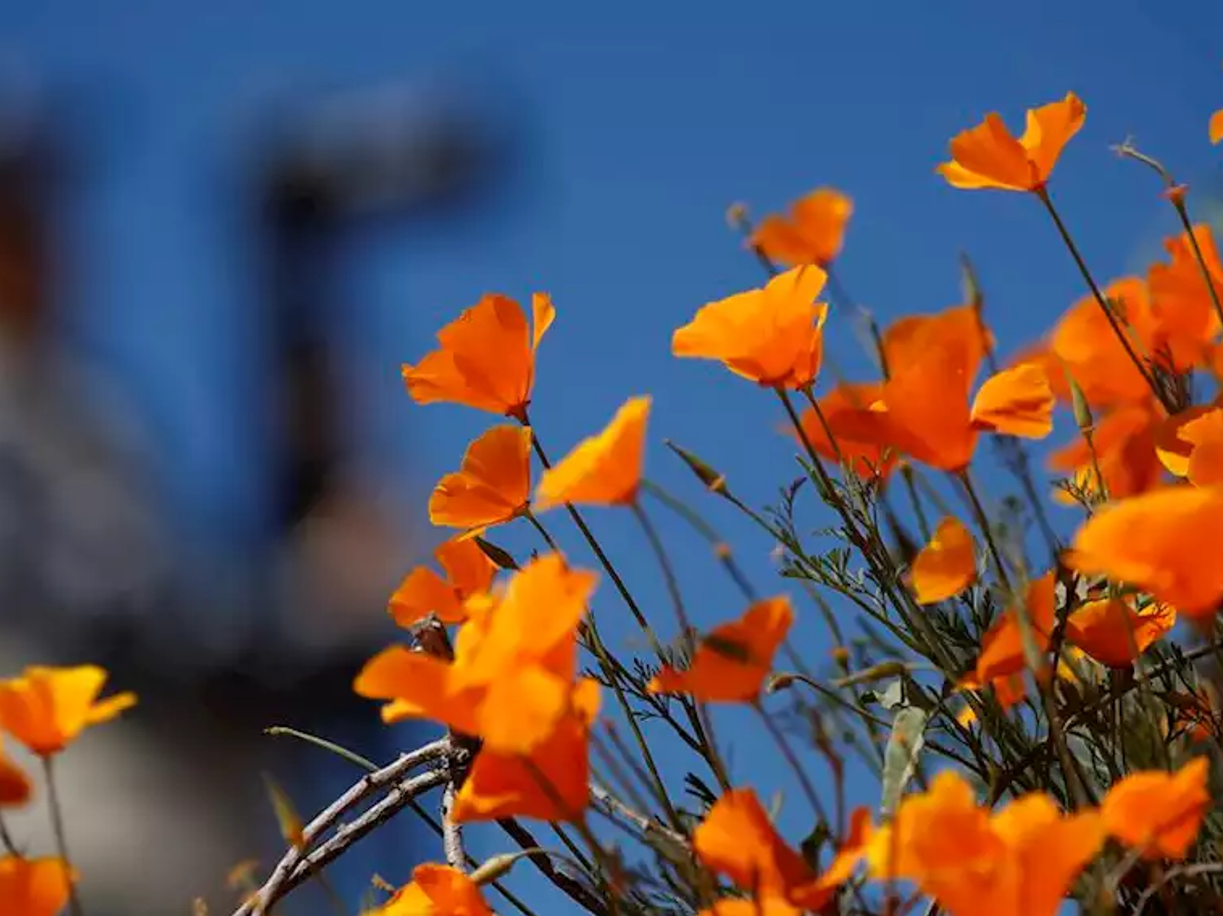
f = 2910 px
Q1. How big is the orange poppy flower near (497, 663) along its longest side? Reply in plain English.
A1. In the real world, the longest dimension of the orange poppy flower near (497, 663) is about 5.7 centimeters.

